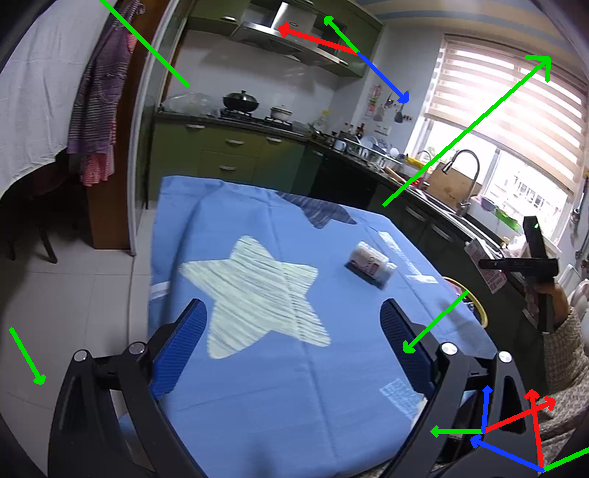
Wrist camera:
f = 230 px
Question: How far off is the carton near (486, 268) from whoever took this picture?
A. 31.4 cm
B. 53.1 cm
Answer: A

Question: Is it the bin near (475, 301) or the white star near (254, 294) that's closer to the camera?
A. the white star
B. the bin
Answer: A

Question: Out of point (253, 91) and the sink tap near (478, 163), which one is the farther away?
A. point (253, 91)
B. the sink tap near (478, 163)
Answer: A

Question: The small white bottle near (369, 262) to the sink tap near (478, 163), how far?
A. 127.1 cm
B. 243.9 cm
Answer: A

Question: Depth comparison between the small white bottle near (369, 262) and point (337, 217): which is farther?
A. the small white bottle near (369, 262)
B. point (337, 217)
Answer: B

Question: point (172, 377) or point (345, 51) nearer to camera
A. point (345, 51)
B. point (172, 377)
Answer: B

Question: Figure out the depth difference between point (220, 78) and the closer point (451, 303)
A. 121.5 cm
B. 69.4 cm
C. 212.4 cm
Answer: A

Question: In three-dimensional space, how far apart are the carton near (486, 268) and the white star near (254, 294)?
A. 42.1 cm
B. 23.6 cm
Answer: A

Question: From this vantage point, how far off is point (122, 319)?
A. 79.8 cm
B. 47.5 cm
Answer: A

